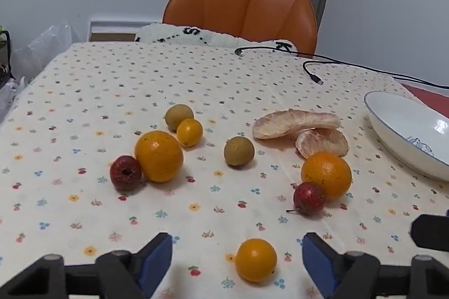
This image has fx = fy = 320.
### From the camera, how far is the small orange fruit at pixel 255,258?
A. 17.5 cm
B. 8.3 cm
A

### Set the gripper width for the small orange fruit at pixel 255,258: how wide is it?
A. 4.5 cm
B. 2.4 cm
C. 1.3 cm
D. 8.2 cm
B

